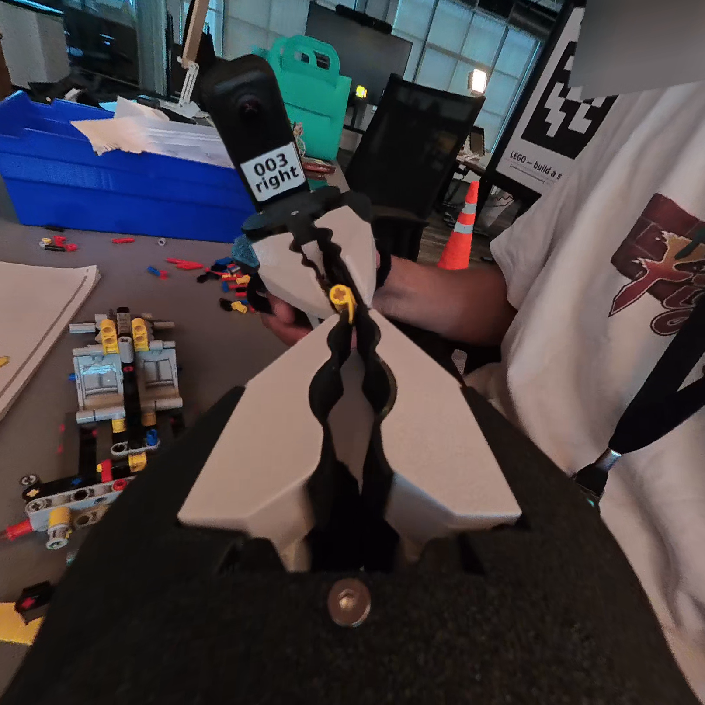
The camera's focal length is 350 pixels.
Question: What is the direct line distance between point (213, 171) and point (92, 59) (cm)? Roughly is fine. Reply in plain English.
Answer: Between point (213, 171) and point (92, 59), the distance is 623 centimeters.

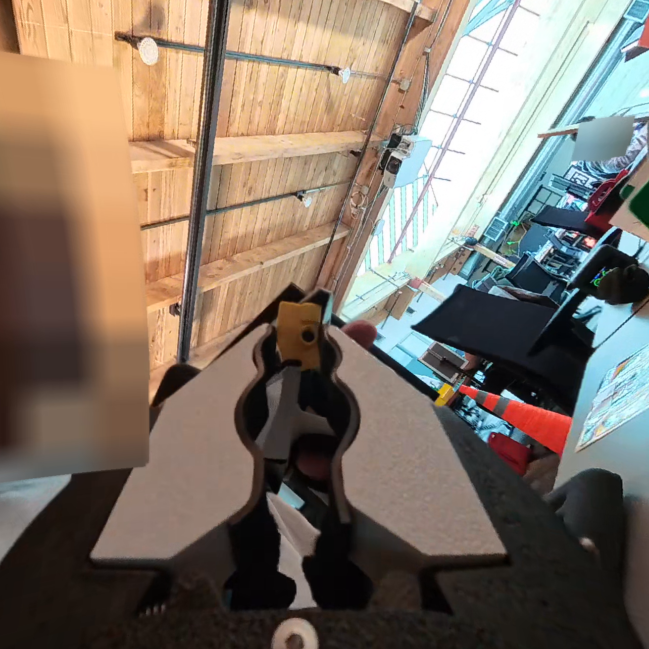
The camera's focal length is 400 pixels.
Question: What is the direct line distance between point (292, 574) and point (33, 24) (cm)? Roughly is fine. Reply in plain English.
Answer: Between point (292, 574) and point (33, 24), the distance is 289 centimeters.

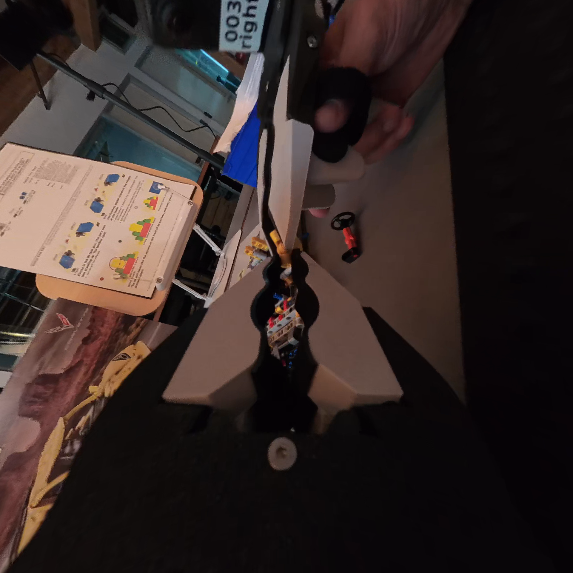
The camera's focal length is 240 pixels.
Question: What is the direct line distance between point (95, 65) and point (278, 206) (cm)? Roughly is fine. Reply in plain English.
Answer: Between point (95, 65) and point (278, 206), the distance is 585 centimeters.

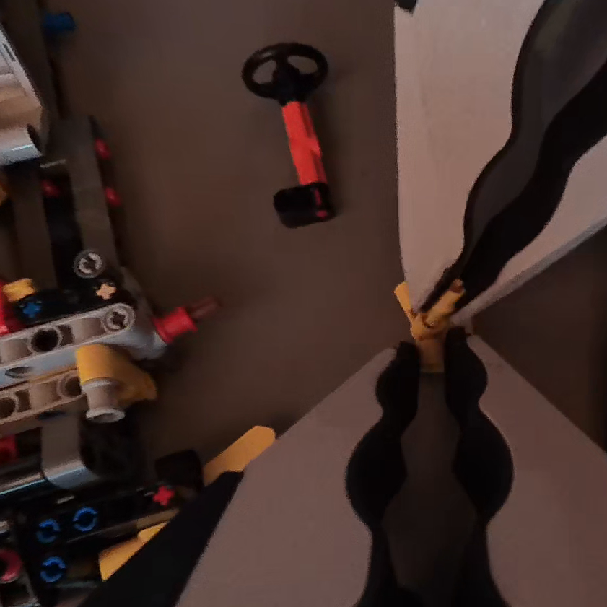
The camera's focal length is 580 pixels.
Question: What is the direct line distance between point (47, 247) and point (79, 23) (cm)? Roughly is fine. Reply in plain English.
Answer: Between point (47, 247) and point (79, 23), the distance is 8 centimeters.

